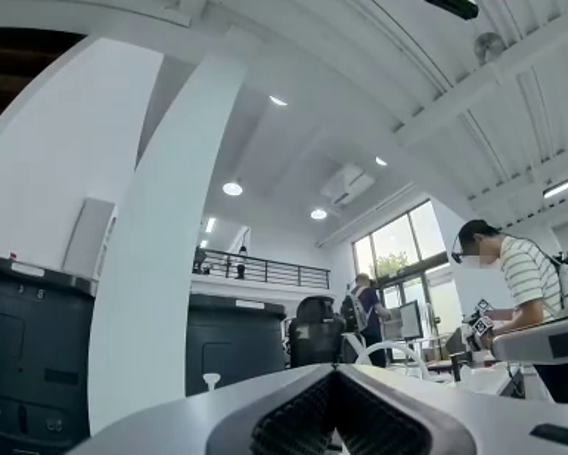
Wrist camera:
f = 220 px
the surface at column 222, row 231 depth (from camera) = 726 centimeters
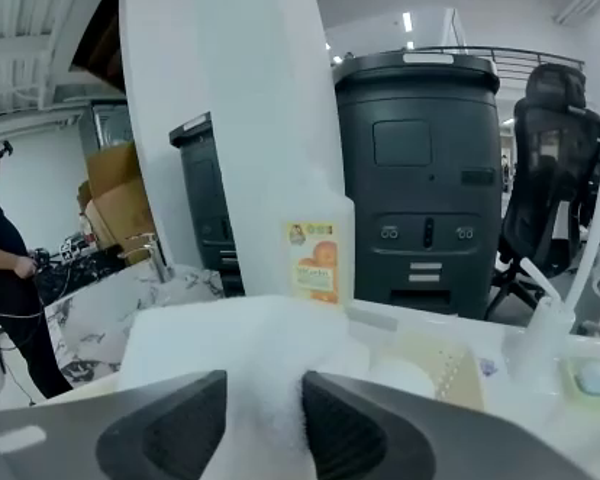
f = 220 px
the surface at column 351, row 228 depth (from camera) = 31 centimeters
